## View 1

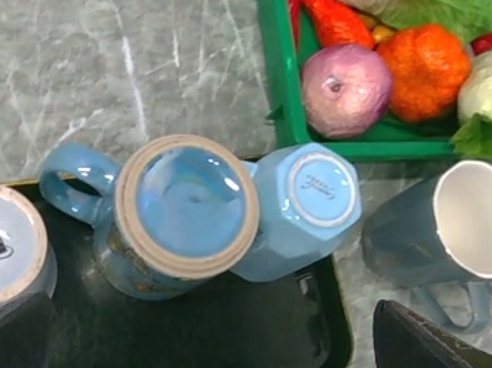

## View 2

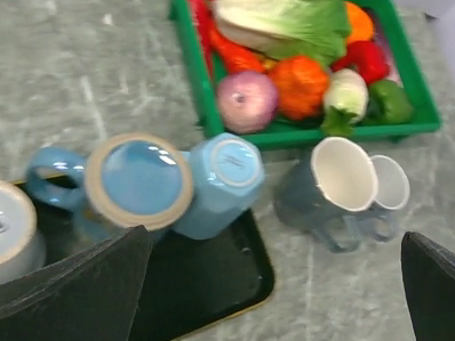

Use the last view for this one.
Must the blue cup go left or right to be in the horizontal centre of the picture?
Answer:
right
